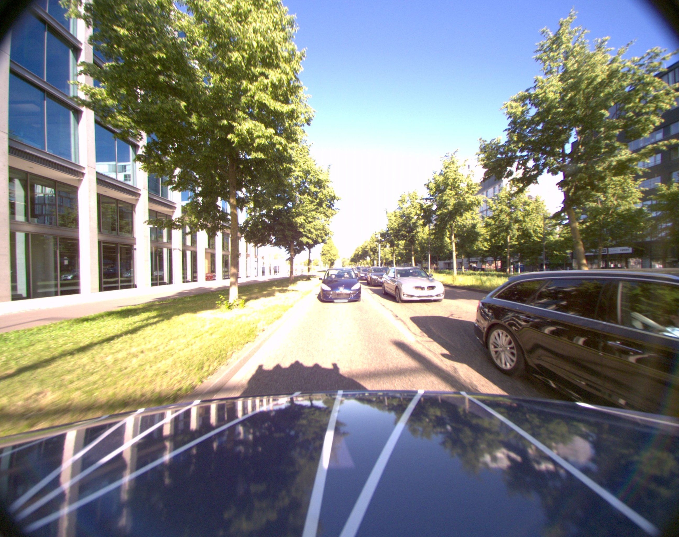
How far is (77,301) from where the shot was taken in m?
11.4

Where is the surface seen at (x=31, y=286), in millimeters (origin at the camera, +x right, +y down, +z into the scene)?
(-16357, 836, 12608)

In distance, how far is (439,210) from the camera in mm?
18364

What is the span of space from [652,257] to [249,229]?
54.1 metres

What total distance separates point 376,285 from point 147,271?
17.0m

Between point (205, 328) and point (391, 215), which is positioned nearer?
point (205, 328)

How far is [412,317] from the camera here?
7.70 metres

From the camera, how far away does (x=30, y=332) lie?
6433 millimetres

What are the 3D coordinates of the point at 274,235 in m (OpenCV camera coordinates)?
(-5.18, -2.76, 18.69)

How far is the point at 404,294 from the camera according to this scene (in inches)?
364

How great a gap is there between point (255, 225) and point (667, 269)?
53521 millimetres

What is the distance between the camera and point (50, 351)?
4.67m

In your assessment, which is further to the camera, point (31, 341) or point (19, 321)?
point (19, 321)

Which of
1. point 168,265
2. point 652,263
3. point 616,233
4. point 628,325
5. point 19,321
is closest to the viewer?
point 628,325

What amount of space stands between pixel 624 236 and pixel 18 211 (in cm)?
5140

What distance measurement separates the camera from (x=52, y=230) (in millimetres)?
13399

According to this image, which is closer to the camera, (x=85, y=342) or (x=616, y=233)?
(x=85, y=342)

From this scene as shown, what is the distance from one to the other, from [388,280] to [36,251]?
20.4m

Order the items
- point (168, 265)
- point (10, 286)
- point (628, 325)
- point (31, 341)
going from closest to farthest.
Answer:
point (628, 325) → point (31, 341) → point (10, 286) → point (168, 265)

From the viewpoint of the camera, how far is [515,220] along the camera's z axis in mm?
27203

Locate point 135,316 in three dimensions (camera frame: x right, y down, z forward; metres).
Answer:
(-7.22, 1.59, 8.36)

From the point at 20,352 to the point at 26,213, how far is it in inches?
610

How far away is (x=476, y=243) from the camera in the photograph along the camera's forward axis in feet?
127
